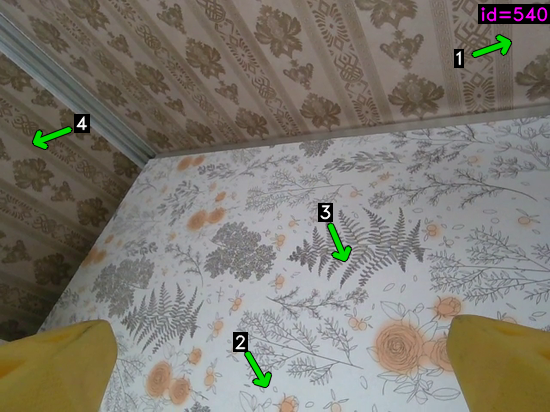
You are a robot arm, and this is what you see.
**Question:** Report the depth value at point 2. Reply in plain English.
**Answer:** I'd say 33.9 centimetres.

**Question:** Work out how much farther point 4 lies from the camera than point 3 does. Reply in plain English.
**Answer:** Approximately 27.8 centimetres.

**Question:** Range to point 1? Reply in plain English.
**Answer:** About 34.0 centimetres from the camera.

